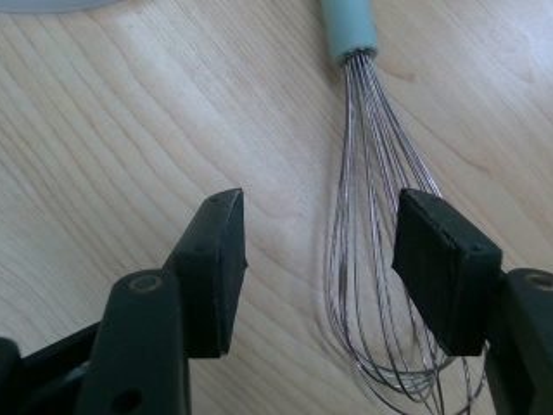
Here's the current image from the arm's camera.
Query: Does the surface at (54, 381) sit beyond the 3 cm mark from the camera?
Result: yes
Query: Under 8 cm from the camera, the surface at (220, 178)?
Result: no
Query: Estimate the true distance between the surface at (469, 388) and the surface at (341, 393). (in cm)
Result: approx. 6.8 cm
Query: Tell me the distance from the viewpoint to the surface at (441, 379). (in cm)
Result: approx. 18.3 cm
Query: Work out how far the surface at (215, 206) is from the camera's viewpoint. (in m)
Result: approx. 0.096 m
